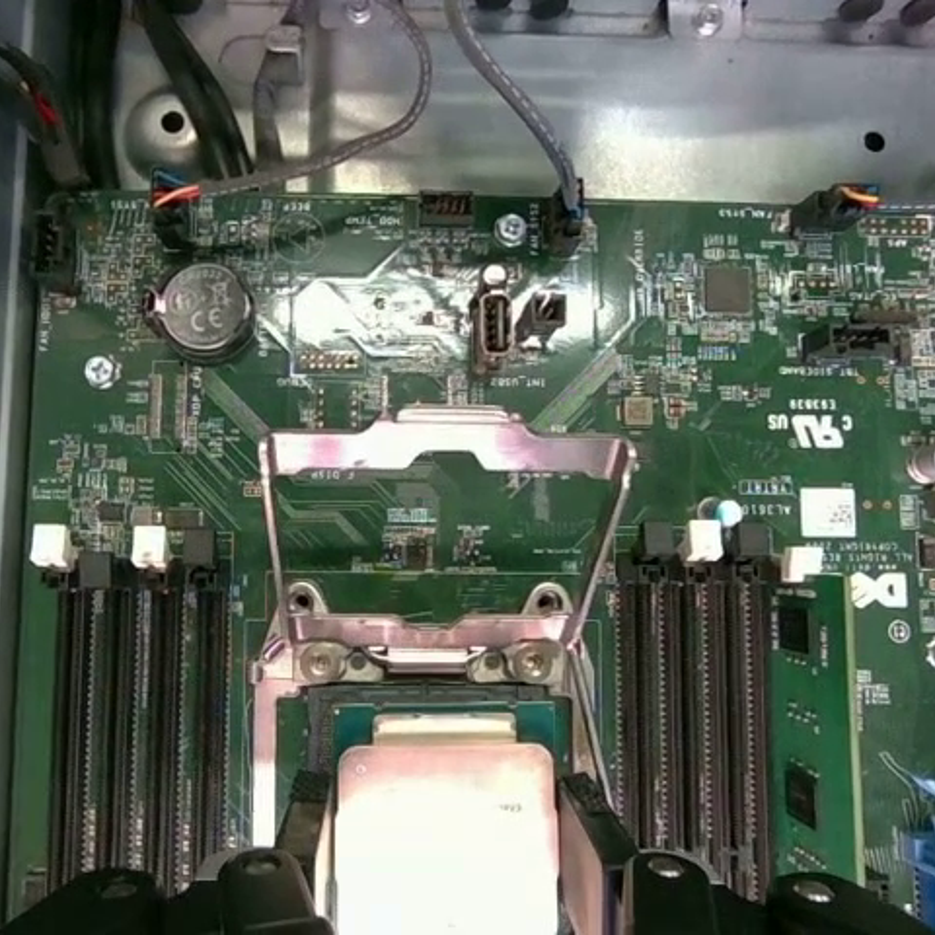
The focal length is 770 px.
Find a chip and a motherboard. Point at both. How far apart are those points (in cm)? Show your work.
Chip: at (727, 283), depth ≈ 18.3 cm
Motherboard: at (784, 565), depth ≈ 16.0 cm
Offset in the image plane ≈ 6.5 cm
Depth offset = 18.3 - 16.0 = 2.3 cm
Distance = √(offset in the image plane² + depth offset²) = √(6.5² + 2.3²) = 6.9 cm
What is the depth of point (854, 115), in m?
0.203
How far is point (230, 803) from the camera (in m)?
0.166
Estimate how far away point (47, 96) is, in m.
0.159
